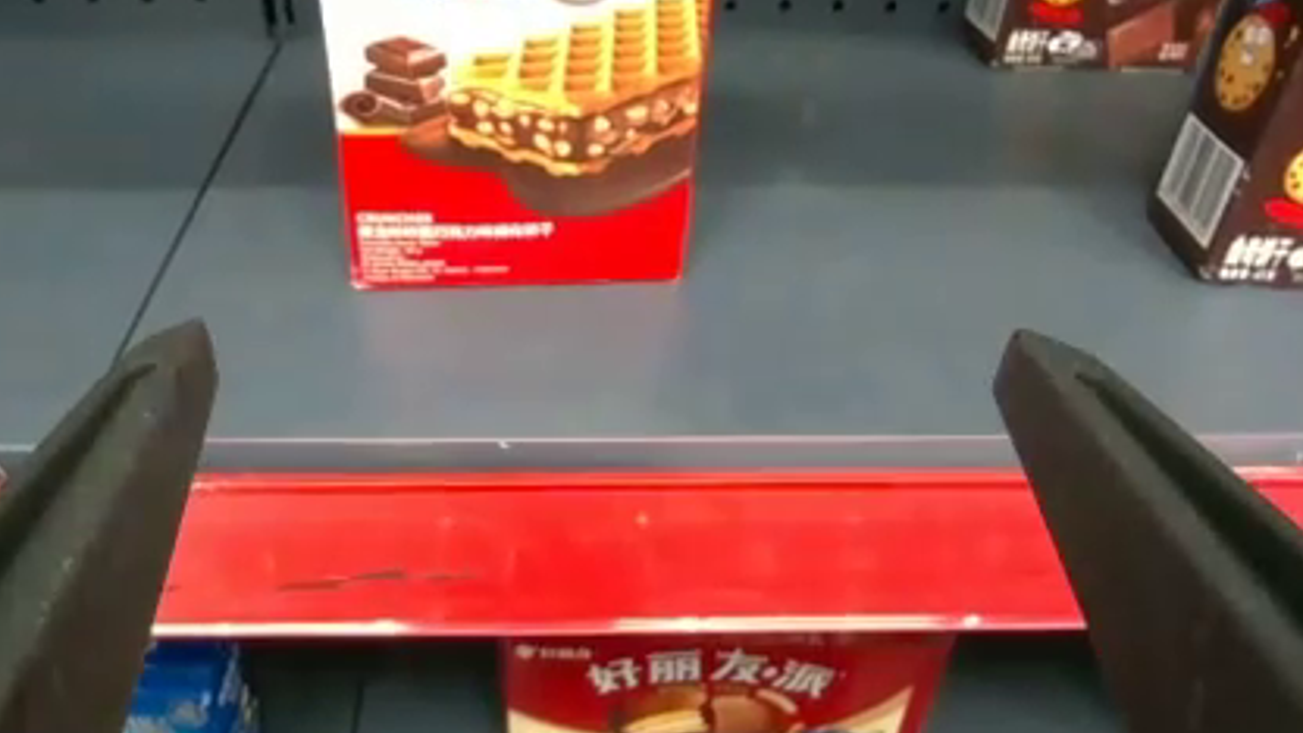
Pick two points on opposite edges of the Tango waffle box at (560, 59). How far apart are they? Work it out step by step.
Actual size: about 9.7 cm
Edge pixels: (327, 59), (706, 59)
Size in the image = 706 - 327 = 379 px
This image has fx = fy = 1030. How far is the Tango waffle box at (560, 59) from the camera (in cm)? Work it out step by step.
Distance from the camera = focal length * actual size / size in the image = 1030 * 9.7 / 379 = 26.4 cm
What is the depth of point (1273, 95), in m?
0.273
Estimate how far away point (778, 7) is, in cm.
47.7
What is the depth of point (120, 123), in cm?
40.1
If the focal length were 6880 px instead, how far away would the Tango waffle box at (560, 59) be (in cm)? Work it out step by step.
Distance from the camera = focal length * actual size / size in the image = 6880 * 9.7 / 379 = 176.1 cm
